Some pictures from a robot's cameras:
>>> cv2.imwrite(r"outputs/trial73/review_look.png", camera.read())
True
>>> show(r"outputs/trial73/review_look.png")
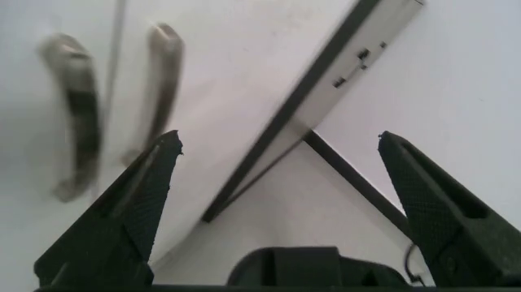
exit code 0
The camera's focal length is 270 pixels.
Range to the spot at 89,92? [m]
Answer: 0.107
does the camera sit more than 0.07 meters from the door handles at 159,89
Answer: yes
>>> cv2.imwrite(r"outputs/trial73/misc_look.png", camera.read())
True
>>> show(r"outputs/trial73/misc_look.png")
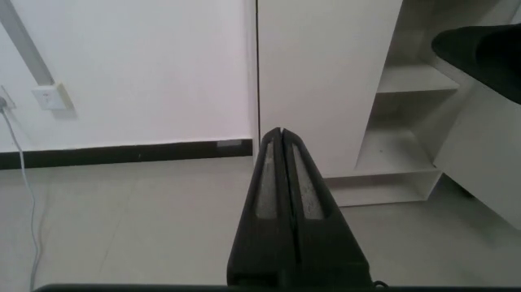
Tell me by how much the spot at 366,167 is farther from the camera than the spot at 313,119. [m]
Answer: 0.153
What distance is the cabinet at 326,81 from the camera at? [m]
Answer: 0.520
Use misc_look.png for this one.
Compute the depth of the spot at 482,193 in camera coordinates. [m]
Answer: 0.625
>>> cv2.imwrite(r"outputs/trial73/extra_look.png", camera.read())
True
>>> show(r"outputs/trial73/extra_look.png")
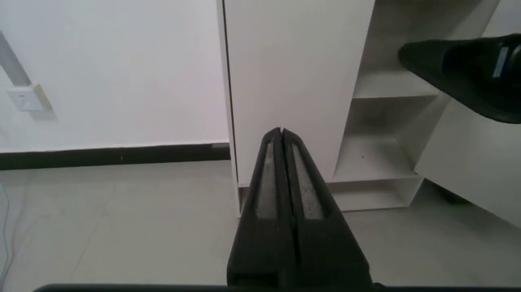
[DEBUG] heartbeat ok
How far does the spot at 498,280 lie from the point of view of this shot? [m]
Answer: 0.629
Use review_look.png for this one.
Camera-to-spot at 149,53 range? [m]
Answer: 0.124
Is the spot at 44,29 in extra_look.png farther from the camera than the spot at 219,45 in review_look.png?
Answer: yes
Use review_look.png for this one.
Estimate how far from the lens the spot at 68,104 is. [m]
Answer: 0.102
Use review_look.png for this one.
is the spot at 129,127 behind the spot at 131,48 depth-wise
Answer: yes
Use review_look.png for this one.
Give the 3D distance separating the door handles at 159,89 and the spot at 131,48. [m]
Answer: 0.033
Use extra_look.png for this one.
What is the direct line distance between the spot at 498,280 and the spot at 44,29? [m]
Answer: 1.277
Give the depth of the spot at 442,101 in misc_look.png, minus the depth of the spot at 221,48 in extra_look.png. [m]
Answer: 0.236
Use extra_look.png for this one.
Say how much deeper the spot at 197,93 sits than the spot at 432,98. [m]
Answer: 0.137
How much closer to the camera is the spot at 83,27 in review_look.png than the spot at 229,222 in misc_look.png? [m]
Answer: 0.655
